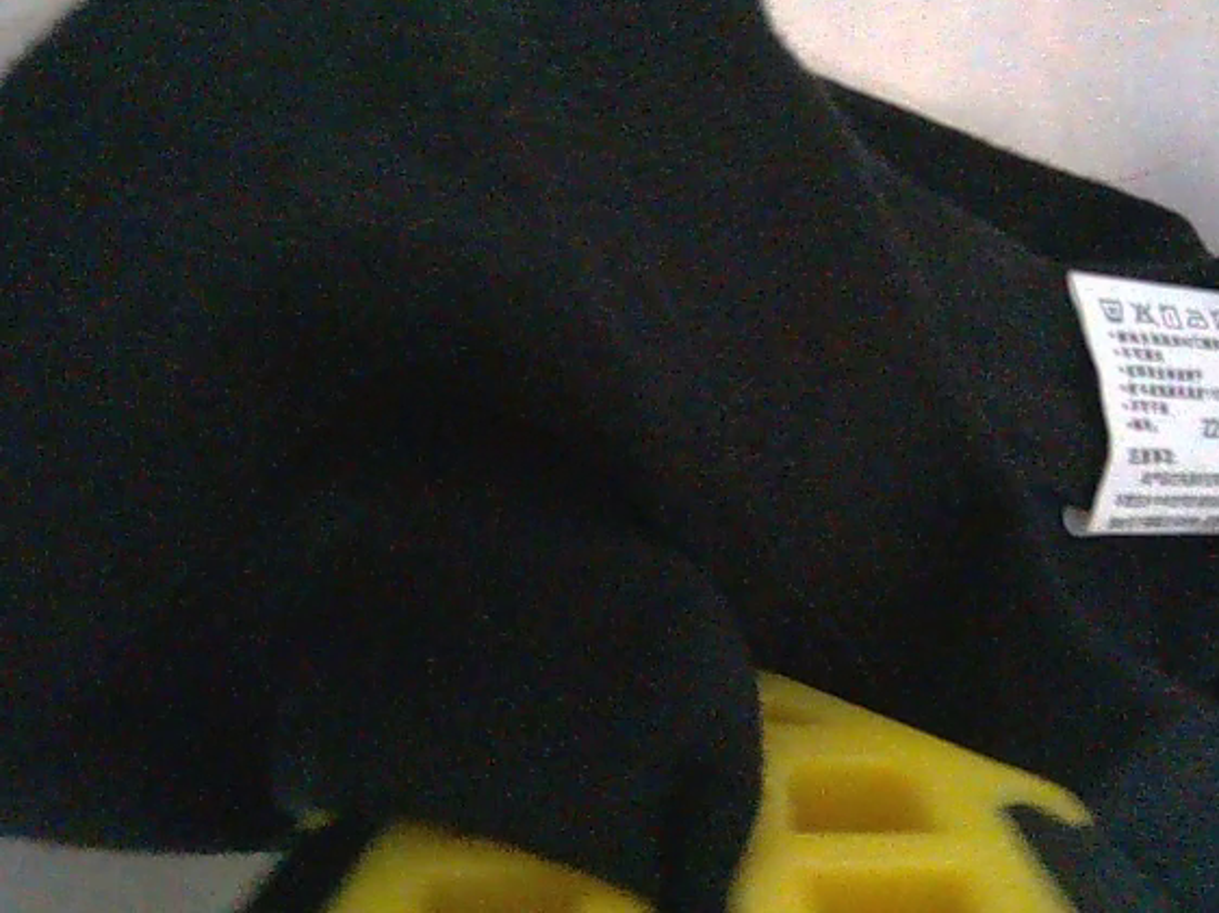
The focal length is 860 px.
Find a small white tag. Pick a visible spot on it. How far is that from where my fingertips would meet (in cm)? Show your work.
Where the fingertips would meet: at (688, 717), depth ≈ 9.3 cm
Small white tag: at (1168, 404), depth ≈ 8.4 cm
Ahead = object depth - fingertip depth = 8.4 - 9.3 = -0.9 cm
Right of the fingertips ≈ 4.8 cm
Down from the fingertips ≈ -3.4 cm
Total distance = √(ahead² + right² + down²) = √((-0.9)² + 4.8² + (-3.4)²) = 6.0 cm
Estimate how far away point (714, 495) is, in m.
0.066
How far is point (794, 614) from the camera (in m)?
0.071
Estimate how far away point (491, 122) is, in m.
0.061
